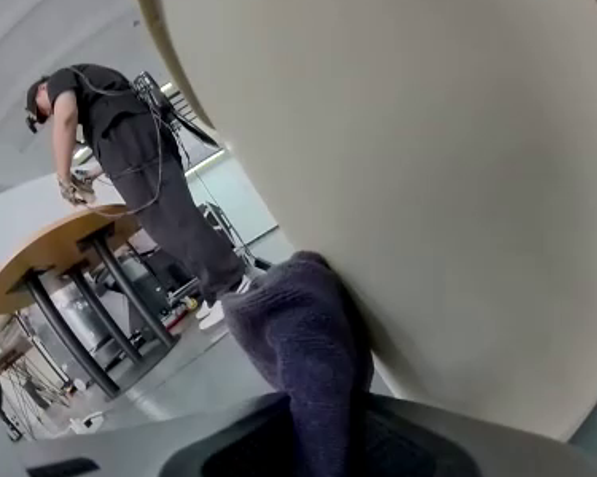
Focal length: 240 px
Question: Work out which of the spot at x=314, y=376 and the spot at x=175, y=339 is closer to the camera.
Answer: the spot at x=314, y=376

Question: Work out which of the spot at x=129, y=291 and the spot at x=245, y=368 is closer to the camera.
Answer: the spot at x=245, y=368

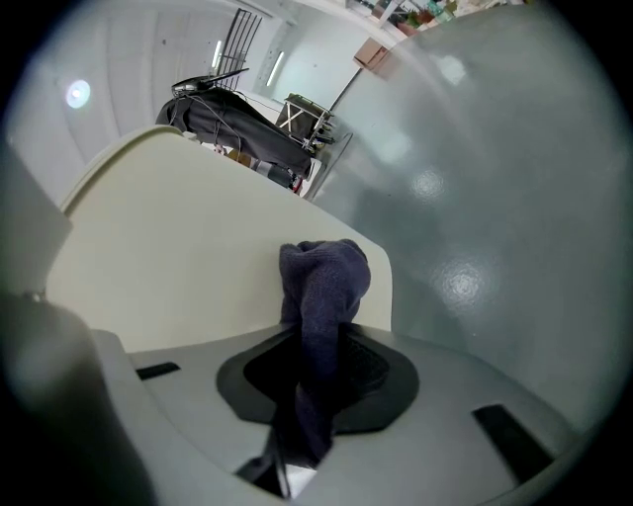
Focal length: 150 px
Question: Work out which of the spot at x=307, y=121 and the spot at x=342, y=150 is closer to the camera.
Answer: the spot at x=342, y=150

Question: Work out which of the spot at x=335, y=160 and the spot at x=399, y=146 is closer to the camera.
Answer: the spot at x=399, y=146

